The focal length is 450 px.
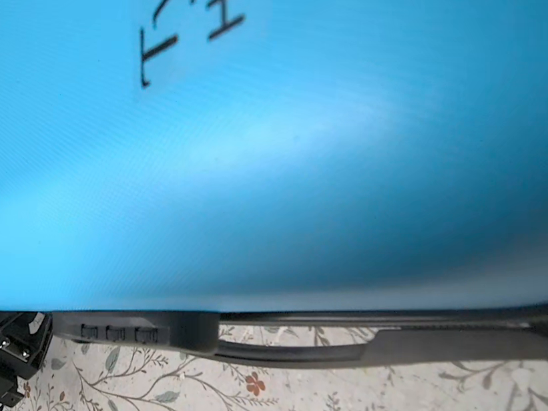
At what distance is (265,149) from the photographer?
72 millimetres

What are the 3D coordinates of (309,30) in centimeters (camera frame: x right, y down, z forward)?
(0.4, -2.2, 6.8)

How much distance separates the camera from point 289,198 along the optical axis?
0.245 feet

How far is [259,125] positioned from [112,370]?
37.2 centimetres

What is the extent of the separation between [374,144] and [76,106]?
64 mm

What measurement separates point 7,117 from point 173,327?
77 mm

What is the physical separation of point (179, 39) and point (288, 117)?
25mm

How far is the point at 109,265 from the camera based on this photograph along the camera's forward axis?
4.03 inches

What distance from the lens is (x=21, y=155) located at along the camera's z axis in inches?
4.27

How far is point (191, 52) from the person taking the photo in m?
0.08

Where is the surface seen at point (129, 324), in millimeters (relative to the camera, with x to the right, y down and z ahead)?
(-47, 37, 142)

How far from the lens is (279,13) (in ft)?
0.23

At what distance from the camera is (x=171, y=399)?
336 millimetres

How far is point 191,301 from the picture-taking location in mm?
113

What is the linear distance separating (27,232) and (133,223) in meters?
0.04

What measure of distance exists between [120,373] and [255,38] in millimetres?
368

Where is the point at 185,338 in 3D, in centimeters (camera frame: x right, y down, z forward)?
(-2.7, 3.9, 13.7)

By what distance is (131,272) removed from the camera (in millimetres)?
102
